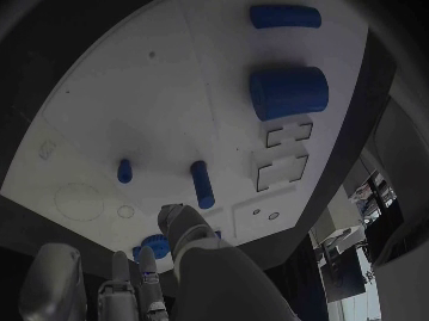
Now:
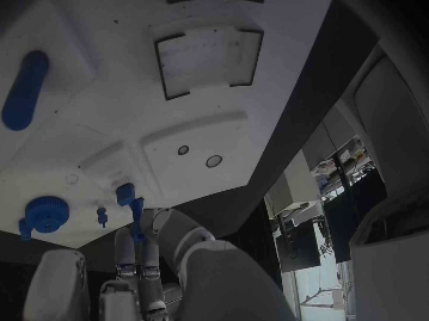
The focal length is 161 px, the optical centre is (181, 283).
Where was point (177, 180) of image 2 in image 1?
[248, 229]
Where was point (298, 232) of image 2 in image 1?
[342, 259]
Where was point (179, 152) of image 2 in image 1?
[254, 212]
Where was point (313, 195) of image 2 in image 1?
[354, 220]
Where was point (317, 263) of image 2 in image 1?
[362, 290]
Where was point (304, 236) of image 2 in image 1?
[348, 263]
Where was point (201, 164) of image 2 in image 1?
[265, 218]
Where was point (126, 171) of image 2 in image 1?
[219, 224]
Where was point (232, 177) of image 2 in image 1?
[284, 222]
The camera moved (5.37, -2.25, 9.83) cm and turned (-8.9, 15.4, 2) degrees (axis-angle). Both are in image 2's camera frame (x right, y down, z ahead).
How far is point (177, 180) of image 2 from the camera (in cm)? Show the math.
Same point in image 1: (248, 229)
Lens distortion: too large to triangulate
Depth by eye: about 21.5 cm
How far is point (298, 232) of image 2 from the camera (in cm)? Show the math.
Same point in image 1: (342, 259)
Lens distortion: too large to triangulate
Depth by eye: about 139.1 cm
